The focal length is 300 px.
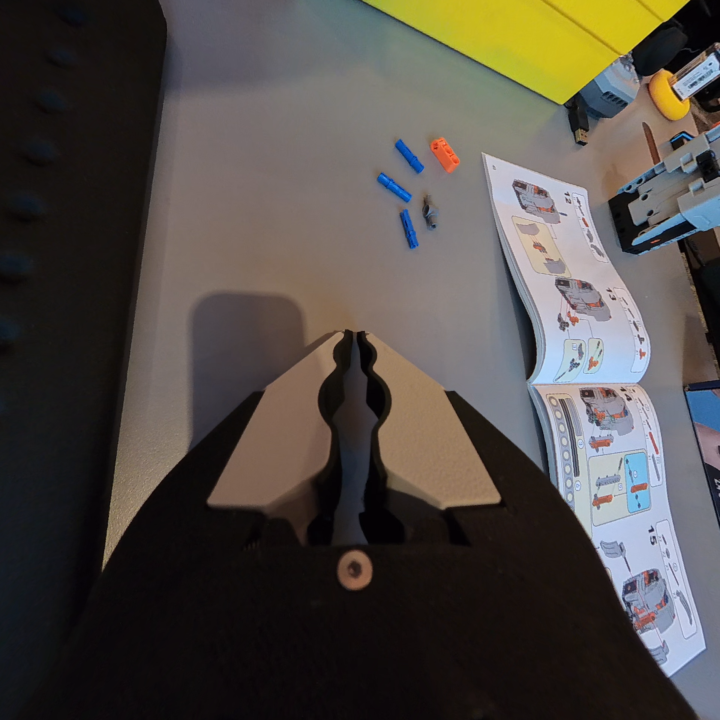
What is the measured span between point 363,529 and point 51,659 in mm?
102

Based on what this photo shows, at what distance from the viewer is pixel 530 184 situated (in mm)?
250

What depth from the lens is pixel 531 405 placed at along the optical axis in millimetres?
197

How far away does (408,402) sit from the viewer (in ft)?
0.299

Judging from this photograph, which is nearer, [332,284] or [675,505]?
[332,284]

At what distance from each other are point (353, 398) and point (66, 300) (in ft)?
0.368

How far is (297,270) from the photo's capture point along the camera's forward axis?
0.501ft

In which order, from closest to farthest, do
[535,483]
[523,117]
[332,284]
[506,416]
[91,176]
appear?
[535,483] → [91,176] → [332,284] → [506,416] → [523,117]

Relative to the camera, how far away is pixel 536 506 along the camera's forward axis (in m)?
0.064

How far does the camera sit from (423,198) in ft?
0.656

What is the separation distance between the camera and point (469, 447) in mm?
77

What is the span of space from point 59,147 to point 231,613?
153 millimetres

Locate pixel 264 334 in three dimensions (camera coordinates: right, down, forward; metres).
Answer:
(-0.044, -0.012, 0.139)

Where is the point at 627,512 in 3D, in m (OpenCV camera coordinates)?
(0.181, 0.102, 0.204)

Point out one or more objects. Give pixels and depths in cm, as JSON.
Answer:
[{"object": "open instruction booklet", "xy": [584, 350], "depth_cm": 20.4}, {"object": "small grey connector", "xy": [430, 212], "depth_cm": 19.0}, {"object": "orange two-hole brick", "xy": [444, 153], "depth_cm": 20.7}]

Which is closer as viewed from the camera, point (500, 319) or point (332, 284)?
point (332, 284)

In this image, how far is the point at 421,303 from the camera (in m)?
0.179

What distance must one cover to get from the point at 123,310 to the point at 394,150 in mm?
184
